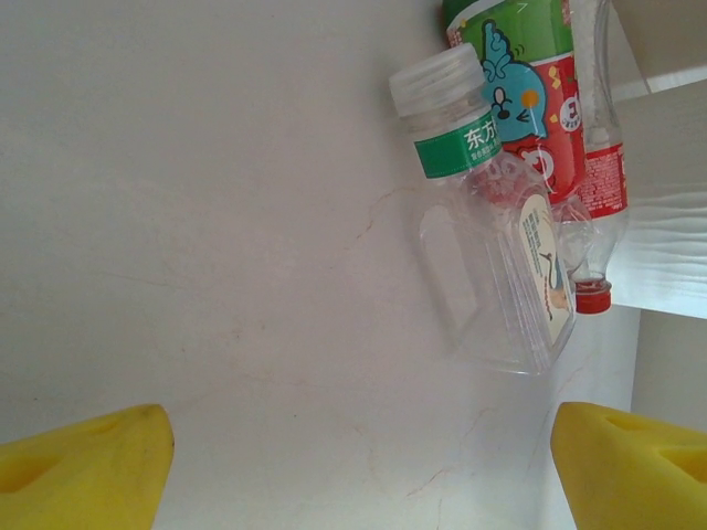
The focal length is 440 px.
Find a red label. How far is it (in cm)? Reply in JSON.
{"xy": [602, 193], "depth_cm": 29.0}
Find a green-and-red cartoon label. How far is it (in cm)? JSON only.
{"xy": [521, 39], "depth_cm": 20.9}
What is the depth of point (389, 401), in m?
0.222
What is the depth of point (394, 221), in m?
0.220
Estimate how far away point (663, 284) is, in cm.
39.1
